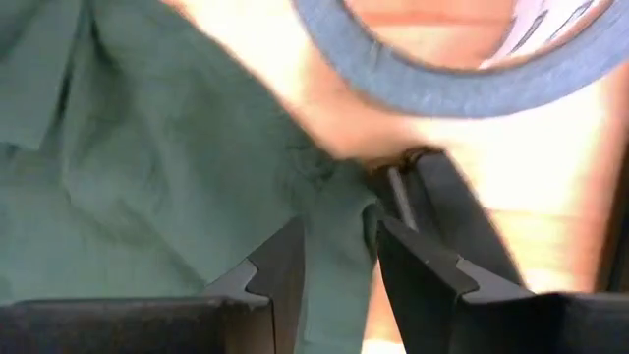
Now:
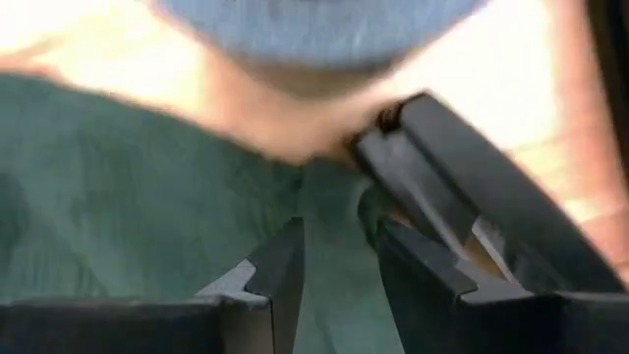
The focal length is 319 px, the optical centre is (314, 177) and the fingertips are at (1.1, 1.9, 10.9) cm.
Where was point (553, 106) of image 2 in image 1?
[570, 191]
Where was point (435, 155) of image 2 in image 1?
[432, 202]
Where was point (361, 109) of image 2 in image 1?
[400, 134]
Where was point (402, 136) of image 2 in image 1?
[415, 179]
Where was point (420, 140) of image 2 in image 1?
[425, 188]
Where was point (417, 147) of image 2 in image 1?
[423, 191]
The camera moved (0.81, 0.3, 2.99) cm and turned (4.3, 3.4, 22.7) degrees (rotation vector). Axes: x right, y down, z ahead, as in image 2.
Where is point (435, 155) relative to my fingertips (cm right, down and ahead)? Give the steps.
In image 1: (432, 202)
Lens distortion: too large to triangulate
Estimated depth ~ 10.8 cm
Right of the camera = (x - centre x) * depth / focal length = (435 - 314) * 10.8 / 319 = 4.1 cm
Down from the camera = (y - centre y) * depth / focal length = (155 - 177) * 10.8 / 319 = -0.7 cm
Offset = (right, down, depth) - fingertips = (4.1, -0.7, 10.8) - (1.1, 1.9, 10.9) = (3.0, -2.6, -0.1) cm
Between the fingers? no
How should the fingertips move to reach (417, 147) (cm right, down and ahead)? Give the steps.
In image 1: (423, 191)
Lens distortion: too large to triangulate
Estimated depth ~ 11.4 cm
Right of the camera = (x - centre x) * depth / focal length = (417 - 314) * 11.4 / 319 = 3.7 cm
Down from the camera = (y - centre y) * depth / focal length = (147 - 177) * 11.4 / 319 = -1.1 cm
Offset = (right, down, depth) - fingertips = (3.7, -1.1, 11.4) - (1.1, 1.9, 10.9) = (2.6, -3.0, 0.5) cm
Between the fingers? no
